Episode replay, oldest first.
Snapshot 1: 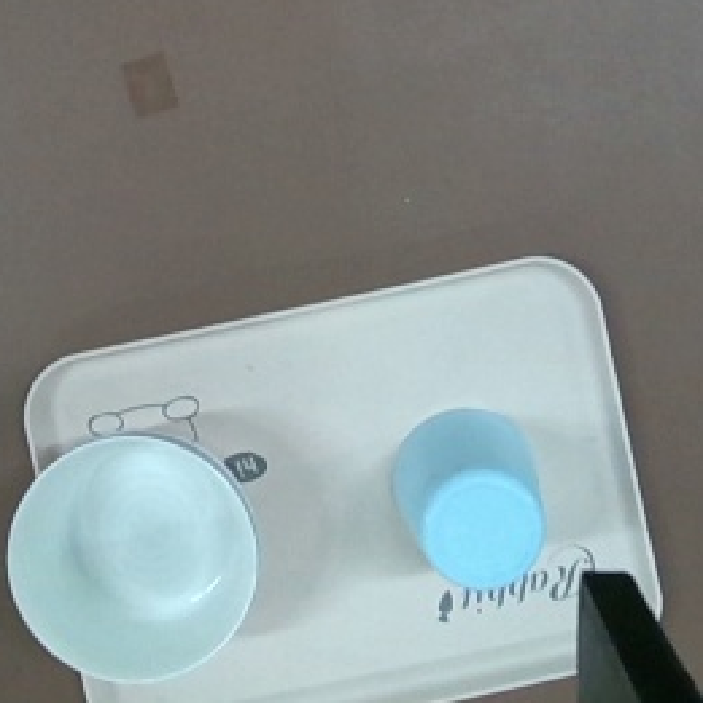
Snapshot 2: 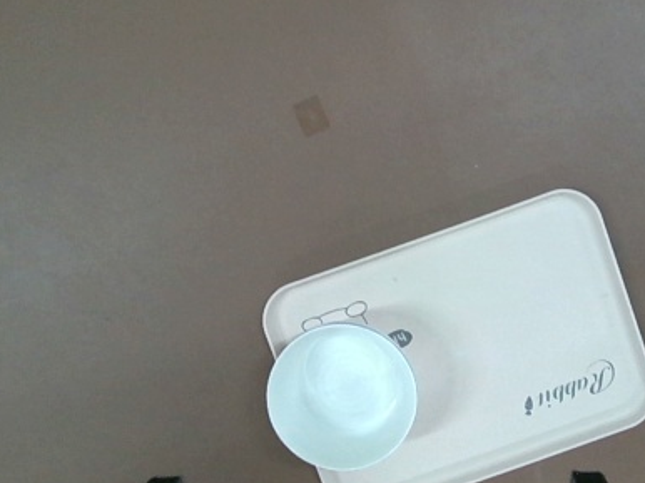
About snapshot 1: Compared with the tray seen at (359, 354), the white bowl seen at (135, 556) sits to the left in the photo.
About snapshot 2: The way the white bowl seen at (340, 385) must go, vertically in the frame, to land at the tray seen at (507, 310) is up.
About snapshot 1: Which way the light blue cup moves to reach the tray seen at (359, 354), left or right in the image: left.
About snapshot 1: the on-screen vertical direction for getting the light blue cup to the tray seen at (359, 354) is up
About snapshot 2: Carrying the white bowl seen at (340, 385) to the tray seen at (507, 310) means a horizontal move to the right in the frame.
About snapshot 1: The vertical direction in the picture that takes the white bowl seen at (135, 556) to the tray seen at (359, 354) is up.
